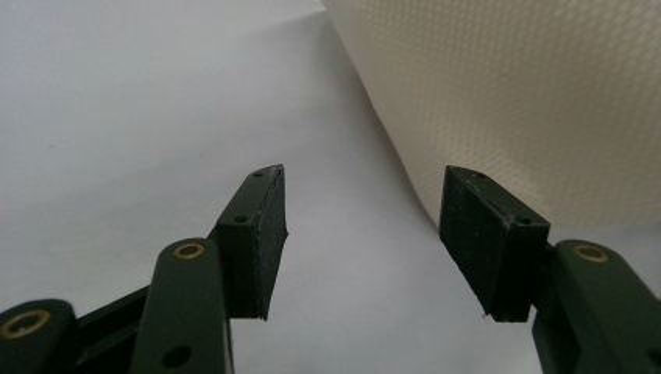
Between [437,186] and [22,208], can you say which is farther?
[437,186]

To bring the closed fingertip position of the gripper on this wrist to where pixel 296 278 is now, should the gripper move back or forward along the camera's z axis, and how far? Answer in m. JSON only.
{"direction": "forward", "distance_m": 0.076}

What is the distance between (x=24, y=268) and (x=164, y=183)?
6.9cm

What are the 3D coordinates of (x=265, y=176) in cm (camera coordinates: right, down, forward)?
(-1.9, -0.3, 10.0)

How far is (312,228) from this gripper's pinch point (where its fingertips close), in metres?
0.096

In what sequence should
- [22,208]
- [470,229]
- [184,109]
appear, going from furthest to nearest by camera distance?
[184,109] → [22,208] → [470,229]

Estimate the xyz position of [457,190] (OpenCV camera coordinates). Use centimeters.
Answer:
(3.6, 0.1, 9.5)

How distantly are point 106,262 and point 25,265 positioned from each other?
0.031 metres

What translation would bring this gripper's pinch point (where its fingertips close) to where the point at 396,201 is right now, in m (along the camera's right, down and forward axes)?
(0.035, 0.008, 0.119)

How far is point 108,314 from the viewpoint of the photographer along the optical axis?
65 mm

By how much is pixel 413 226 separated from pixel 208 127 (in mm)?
146

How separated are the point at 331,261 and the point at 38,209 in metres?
0.149

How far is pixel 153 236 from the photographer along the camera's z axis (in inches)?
6.74

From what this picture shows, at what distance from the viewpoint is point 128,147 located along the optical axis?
7.29 inches

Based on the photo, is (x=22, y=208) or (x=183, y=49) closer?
(x=22, y=208)

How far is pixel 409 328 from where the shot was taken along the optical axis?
197 mm

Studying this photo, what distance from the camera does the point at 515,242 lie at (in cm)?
7.3

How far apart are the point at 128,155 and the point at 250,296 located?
14.6 cm

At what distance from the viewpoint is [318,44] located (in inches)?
10.41

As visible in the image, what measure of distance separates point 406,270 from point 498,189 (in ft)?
0.437

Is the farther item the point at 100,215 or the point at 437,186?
the point at 437,186

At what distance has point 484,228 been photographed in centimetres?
8.2

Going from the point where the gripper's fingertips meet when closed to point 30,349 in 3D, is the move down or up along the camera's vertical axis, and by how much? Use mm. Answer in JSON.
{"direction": "down", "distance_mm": 22}

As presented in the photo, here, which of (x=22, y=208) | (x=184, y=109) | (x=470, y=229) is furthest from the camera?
(x=184, y=109)

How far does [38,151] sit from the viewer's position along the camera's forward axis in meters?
0.171

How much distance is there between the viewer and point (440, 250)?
22.6 centimetres

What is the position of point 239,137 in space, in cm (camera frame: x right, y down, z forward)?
(-5.7, -3.1, 21.0)
